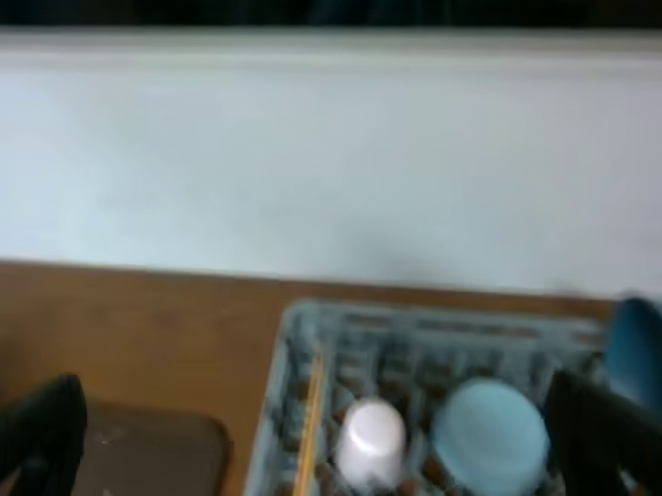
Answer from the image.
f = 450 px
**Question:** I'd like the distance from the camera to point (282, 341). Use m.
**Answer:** 0.540 meters

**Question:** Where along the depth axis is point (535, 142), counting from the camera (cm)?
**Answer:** 55.1 centimeters

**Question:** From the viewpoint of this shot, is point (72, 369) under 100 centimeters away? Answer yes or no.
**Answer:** Yes

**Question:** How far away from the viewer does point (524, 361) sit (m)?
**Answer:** 0.584 meters

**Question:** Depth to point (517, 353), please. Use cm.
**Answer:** 58.1 centimeters

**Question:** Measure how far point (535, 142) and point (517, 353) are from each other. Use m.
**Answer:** 0.267 meters

